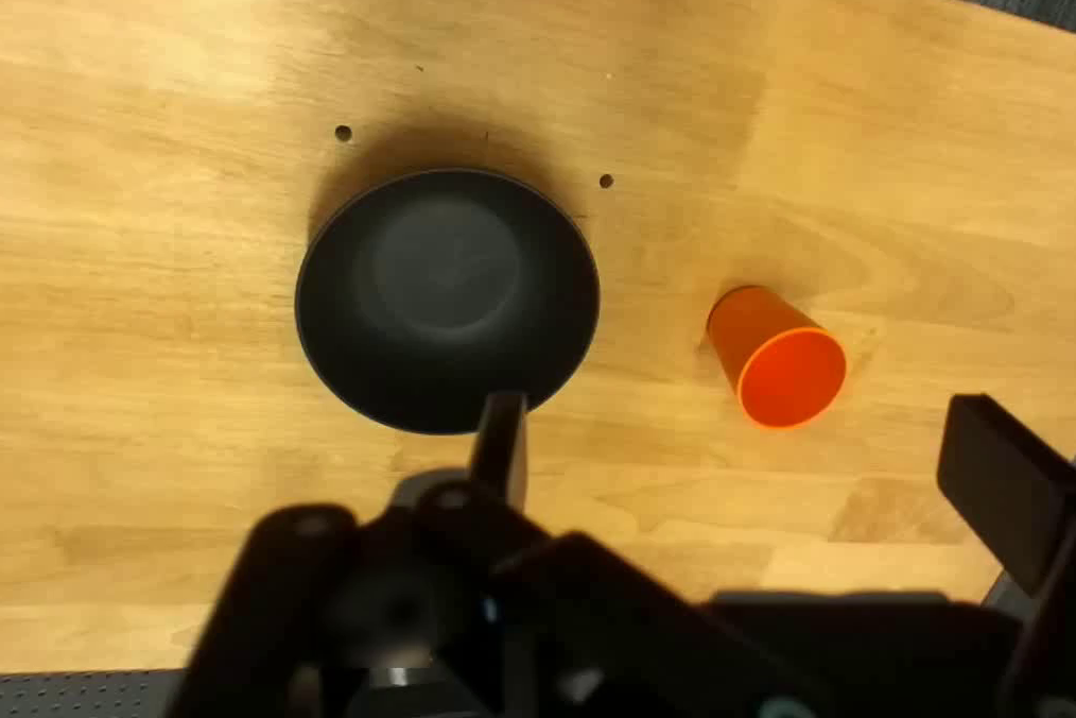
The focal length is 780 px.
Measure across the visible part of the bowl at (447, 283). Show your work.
Actual span ≈ 17.6 cm
Edge pixels: (307, 356), (586, 244)
Span in the image = √((586 - 307)² + (356 - 244)²) = 301 px
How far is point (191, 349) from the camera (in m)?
0.496
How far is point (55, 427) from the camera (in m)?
0.503
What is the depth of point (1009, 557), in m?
0.135
